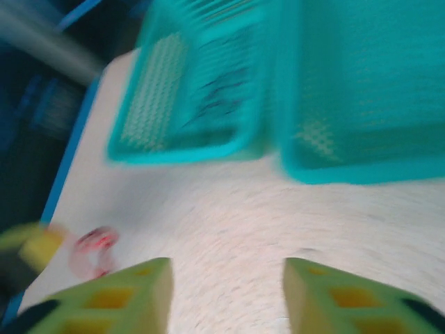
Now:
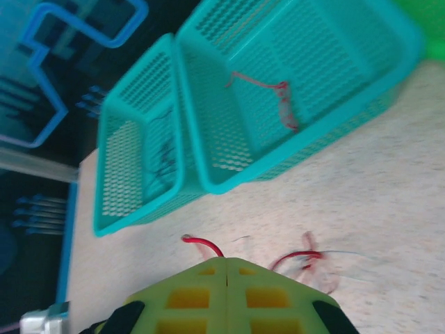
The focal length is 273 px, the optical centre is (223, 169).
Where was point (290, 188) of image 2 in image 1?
[380, 200]
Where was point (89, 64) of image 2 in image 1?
out of view
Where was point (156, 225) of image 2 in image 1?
[178, 169]
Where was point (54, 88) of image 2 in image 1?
out of view
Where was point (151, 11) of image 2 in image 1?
out of view
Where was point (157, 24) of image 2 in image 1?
out of view
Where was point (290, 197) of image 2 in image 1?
[375, 213]
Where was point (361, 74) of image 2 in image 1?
out of view
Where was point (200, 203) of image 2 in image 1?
[242, 167]
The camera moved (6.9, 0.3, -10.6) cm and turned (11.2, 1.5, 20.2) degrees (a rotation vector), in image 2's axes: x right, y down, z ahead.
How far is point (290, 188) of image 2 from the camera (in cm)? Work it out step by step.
Same point in image 1: (380, 200)
Lens distortion: small
Without the rotation = (380, 200) rotated by (-11.2, -1.5, -20.2) degrees = (384, 197)
Shift in x = 384 − 290 = 94 px
Pixels from centre = 384 − 223 = 161 px
Depth = (focal length × move right − pixels from centre × move ahead) ÷ shift = (273 × 6.9 − 161 × (-10.6)) ÷ 94 = (1883.7 − (-1706.6)) ÷ 94 = 3590.3 ÷ 94 = 38.2 cm
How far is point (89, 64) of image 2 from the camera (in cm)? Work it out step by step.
Same point in image 1: out of view, so can't triangulate
Depth by eye ≈ 61.3 cm
